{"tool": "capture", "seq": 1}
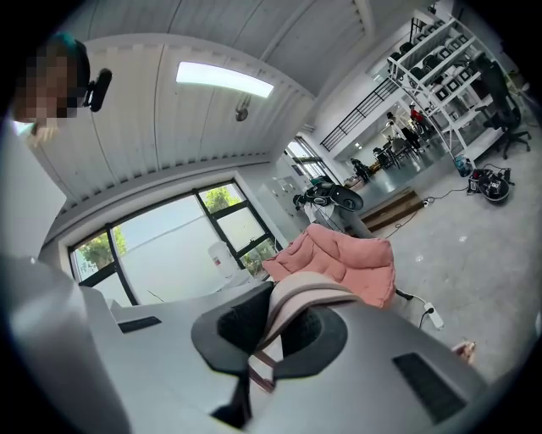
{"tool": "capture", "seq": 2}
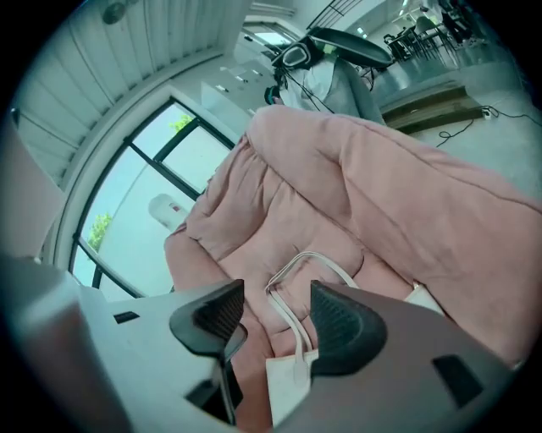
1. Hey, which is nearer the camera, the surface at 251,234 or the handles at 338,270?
From the camera's viewpoint, the closer of the surface at 251,234 and the handles at 338,270 is the handles at 338,270.
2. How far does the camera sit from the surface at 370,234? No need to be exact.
The surface at 370,234 lies at roughly 0.2 m from the camera.
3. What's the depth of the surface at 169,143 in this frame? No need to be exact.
Along the camera's viewing axis, the surface at 169,143 is 1.4 m out.
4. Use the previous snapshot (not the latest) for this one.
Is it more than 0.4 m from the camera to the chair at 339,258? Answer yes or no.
Yes.
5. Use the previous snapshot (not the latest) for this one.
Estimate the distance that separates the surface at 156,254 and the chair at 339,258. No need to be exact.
The surface at 156,254 and the chair at 339,258 sit about 2.6 m from each other.
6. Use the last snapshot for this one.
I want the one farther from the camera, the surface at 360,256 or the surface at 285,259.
Between the surface at 360,256 and the surface at 285,259, the object deeper in the scene is the surface at 285,259.
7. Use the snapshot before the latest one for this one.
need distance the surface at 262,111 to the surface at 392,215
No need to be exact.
From the surface at 262,111 to the surface at 392,215 it is 3.0 m.
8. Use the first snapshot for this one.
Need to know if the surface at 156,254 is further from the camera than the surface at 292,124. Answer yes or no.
No.
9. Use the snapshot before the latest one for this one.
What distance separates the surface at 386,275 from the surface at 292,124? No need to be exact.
The segment joining the surface at 386,275 and the surface at 292,124 has a length of 3.3 m.
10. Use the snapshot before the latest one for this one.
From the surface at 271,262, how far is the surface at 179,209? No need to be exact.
The distance separating the surface at 271,262 and the surface at 179,209 is roughly 2.1 m.
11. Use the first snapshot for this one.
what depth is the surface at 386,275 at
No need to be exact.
Relative to the camera, the surface at 386,275 sits at a depth of 0.6 m.
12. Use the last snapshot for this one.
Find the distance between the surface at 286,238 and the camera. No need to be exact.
Relative to the camera, the surface at 286,238 sits at a depth of 0.4 m.
